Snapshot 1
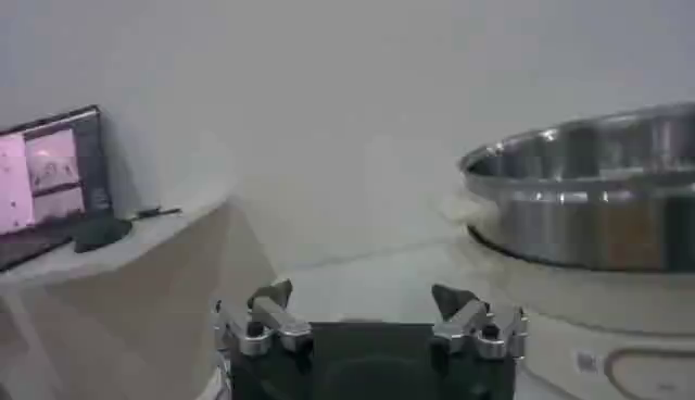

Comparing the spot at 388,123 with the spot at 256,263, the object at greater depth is the spot at 256,263.
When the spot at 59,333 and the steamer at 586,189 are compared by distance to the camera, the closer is the steamer at 586,189.
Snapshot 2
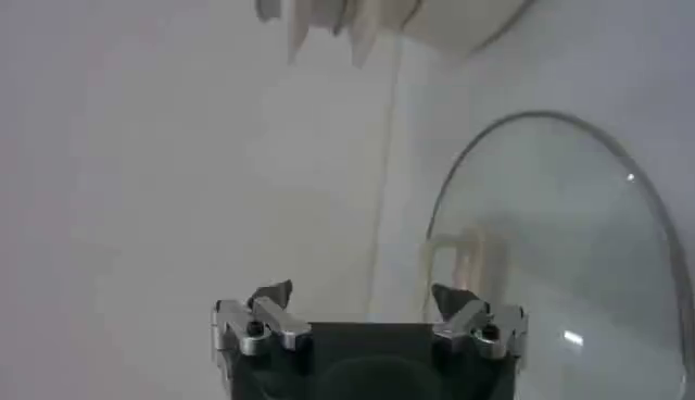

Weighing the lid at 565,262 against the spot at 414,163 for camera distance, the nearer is the lid at 565,262.
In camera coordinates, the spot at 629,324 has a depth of 188 millimeters.
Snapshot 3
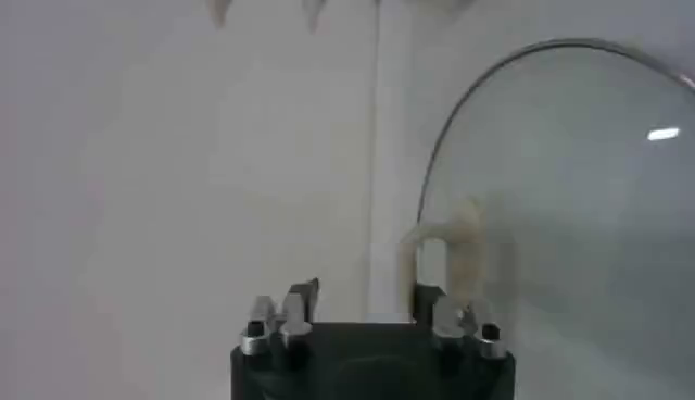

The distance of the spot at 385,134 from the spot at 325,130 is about 107 millimeters.
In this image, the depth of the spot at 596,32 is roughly 170 millimeters.
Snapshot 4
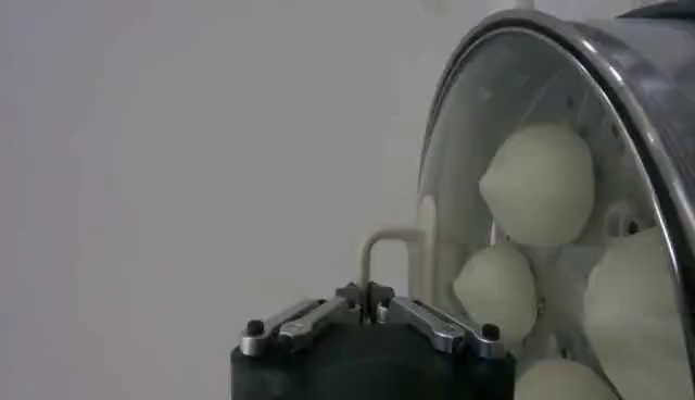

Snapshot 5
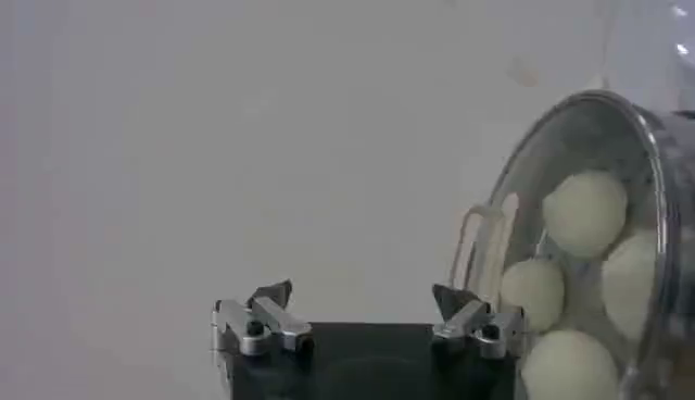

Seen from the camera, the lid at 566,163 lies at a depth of 353 millimeters.
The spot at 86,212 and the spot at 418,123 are 641 millimeters apart.
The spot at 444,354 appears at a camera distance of 124 millimeters.
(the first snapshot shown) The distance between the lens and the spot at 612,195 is 248 millimeters.
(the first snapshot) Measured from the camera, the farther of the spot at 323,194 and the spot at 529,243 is the spot at 323,194.
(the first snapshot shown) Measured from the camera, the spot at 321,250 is 799 millimeters away.
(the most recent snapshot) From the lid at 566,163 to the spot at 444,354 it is 307 millimeters.
